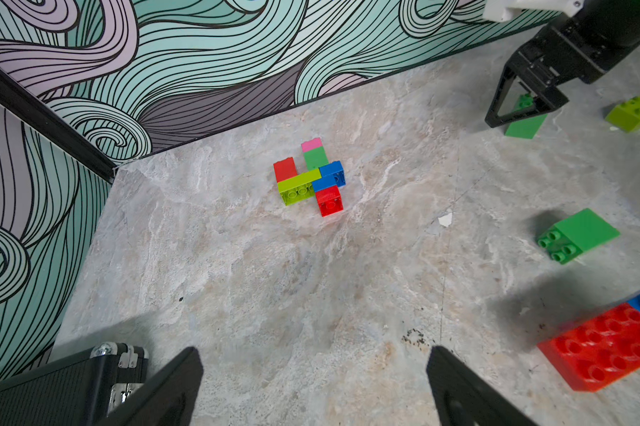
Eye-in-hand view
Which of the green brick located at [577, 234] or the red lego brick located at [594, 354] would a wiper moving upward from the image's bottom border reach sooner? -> the red lego brick
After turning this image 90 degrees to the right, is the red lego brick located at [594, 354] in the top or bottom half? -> bottom
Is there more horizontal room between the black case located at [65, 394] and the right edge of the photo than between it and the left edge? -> yes
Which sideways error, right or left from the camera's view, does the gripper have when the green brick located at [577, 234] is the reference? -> left
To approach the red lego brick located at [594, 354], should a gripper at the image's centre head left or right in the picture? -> right
